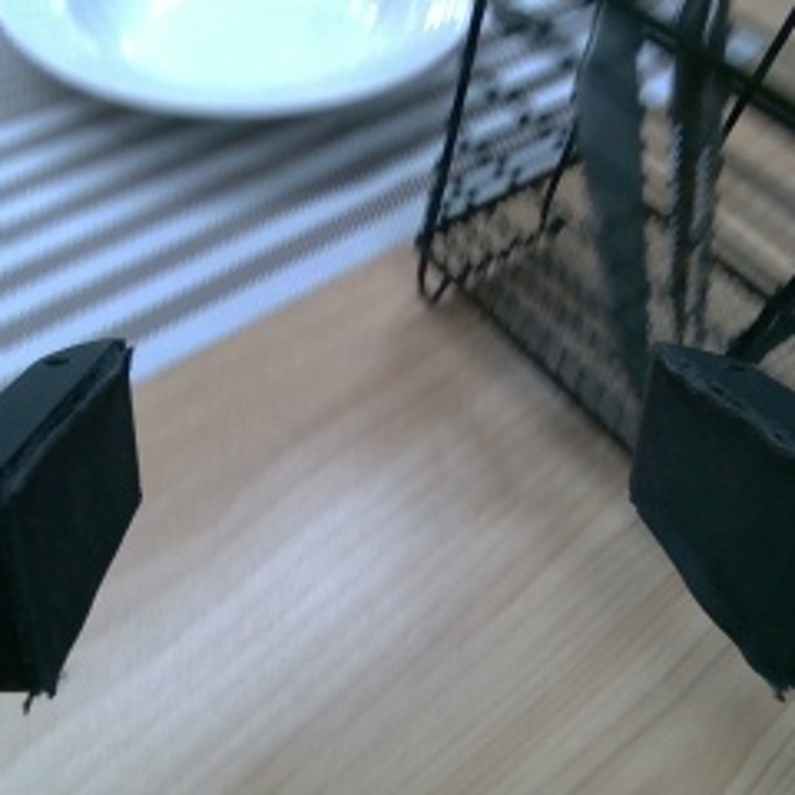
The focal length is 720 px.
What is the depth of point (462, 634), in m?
0.194
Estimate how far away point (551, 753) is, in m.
0.179
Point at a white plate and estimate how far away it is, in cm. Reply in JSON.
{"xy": [220, 57], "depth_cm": 32.5}
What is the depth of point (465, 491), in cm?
21.7
